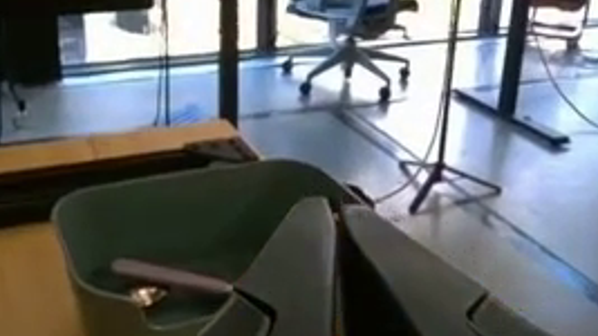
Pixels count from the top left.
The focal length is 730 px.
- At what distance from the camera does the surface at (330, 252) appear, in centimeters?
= 8.6
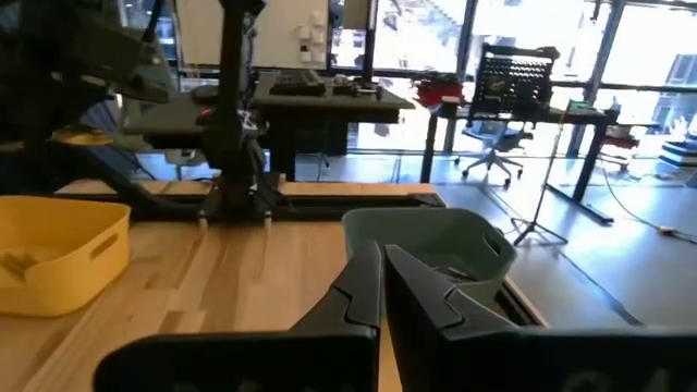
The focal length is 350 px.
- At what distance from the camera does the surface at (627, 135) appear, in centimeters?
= 346.7
